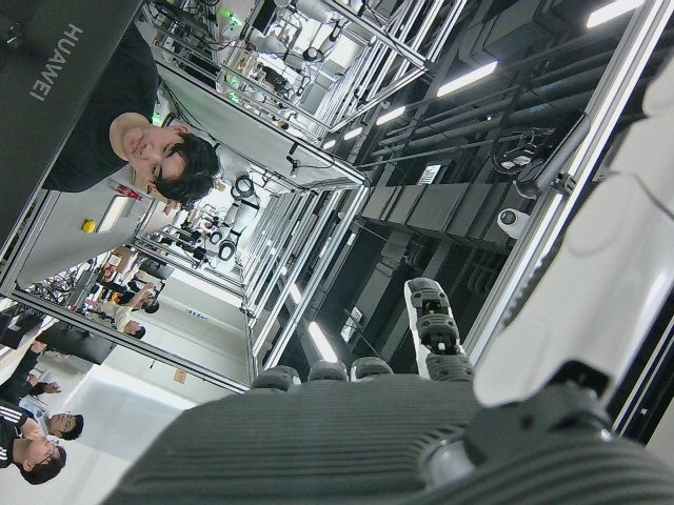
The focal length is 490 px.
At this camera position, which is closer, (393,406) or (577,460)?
(577,460)

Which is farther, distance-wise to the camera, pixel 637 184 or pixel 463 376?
pixel 463 376

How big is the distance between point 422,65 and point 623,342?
2421 mm

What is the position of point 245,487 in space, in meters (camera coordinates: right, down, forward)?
(-0.020, 0.051, 0.107)

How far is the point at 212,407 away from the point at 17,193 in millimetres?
640

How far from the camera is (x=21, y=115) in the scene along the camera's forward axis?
61.9cm

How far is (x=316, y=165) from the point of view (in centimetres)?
232.9

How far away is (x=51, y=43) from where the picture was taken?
0.619 metres

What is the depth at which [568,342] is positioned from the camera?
4.07 inches

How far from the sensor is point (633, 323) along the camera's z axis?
0.102 m

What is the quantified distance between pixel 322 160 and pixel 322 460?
7.181ft

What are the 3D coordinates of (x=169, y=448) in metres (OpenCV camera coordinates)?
(-0.038, 0.044, 0.111)

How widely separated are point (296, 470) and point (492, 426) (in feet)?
0.142

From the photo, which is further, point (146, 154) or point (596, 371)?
point (146, 154)

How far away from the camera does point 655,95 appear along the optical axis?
113 millimetres

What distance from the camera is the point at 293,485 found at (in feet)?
0.342

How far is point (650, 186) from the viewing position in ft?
0.340

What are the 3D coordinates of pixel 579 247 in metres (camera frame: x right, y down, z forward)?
(0.055, -0.002, 0.110)

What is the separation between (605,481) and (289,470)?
0.061 m

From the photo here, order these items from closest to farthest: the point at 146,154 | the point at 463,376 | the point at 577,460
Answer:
the point at 577,460, the point at 463,376, the point at 146,154

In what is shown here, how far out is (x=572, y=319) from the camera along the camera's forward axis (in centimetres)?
10.5

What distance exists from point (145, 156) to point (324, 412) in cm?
131.7

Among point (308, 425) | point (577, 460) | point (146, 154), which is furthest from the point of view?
point (146, 154)
